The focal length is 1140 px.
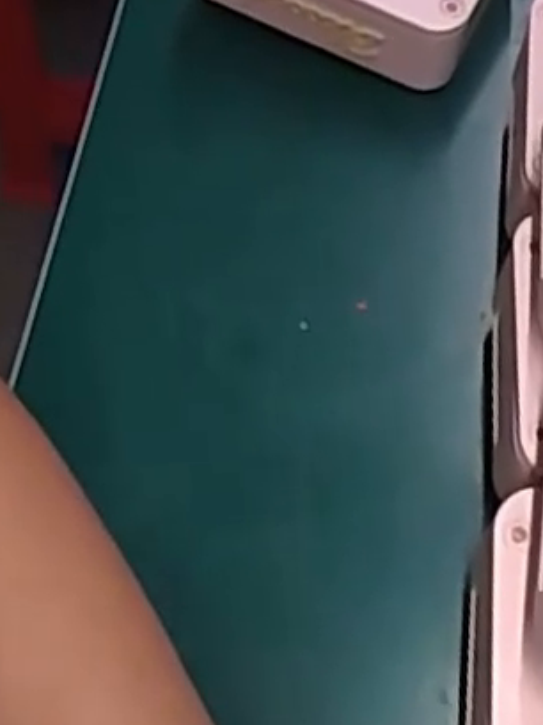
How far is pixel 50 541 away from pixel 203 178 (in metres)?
0.230

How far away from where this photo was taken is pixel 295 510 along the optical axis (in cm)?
43.4

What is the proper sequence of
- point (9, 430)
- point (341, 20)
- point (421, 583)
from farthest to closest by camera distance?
point (341, 20) > point (421, 583) > point (9, 430)

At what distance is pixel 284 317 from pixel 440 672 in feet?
0.485

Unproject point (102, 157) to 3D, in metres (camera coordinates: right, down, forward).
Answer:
(-0.077, -0.094, 0.528)

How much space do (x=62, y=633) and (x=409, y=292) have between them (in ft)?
0.639

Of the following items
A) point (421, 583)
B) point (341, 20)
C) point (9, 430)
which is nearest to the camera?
point (9, 430)

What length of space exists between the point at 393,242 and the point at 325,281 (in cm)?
3.2

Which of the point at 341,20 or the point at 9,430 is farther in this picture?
the point at 341,20

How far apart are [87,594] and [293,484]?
121mm

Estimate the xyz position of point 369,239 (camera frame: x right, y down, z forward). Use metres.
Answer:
(0.040, -0.051, 0.465)

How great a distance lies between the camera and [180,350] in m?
0.477

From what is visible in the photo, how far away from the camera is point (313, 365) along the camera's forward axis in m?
0.447

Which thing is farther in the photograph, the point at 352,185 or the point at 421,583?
the point at 352,185

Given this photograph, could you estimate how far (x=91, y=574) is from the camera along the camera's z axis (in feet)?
1.112

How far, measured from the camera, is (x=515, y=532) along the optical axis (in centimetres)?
34.2

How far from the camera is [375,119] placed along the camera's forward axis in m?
0.491

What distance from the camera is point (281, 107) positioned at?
1.669ft

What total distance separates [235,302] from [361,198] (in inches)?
2.78

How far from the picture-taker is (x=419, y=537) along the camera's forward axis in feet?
1.329

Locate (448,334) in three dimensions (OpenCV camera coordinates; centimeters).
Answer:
(6.7, -1.1, 43.2)

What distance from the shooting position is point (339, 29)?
469mm
